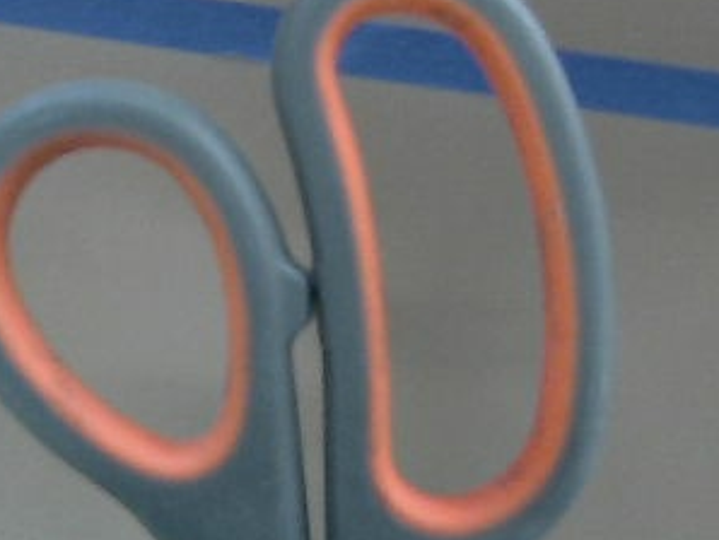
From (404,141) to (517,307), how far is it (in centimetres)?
3.8

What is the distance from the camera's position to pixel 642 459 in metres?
0.22

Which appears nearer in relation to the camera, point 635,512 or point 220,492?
point 220,492

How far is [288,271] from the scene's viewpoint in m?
0.14

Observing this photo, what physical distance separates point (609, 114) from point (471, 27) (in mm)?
52

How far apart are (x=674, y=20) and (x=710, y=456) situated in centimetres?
8.3

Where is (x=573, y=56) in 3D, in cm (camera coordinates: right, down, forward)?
(3.9, -3.9, 21.1)

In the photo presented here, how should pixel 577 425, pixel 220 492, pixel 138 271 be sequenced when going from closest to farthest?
pixel 220 492 → pixel 577 425 → pixel 138 271

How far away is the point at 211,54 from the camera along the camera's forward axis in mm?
203

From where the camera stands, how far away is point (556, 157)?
181 millimetres

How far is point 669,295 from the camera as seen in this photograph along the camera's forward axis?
0.22 metres

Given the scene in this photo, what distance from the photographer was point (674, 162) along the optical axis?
0.22m

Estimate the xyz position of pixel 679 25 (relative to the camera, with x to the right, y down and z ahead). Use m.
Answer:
(0.058, -0.045, 0.213)

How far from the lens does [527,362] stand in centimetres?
21.7

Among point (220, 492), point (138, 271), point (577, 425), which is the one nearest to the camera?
point (220, 492)

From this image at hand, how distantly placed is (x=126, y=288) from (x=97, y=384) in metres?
0.02

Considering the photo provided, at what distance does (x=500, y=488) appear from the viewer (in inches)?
7.08

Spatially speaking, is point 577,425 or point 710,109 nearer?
point 577,425

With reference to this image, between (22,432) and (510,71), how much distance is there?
109 mm

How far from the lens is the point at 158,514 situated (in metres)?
0.14

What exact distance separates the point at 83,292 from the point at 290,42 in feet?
0.24

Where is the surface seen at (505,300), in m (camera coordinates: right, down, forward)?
(0.027, 0.006, 0.215)
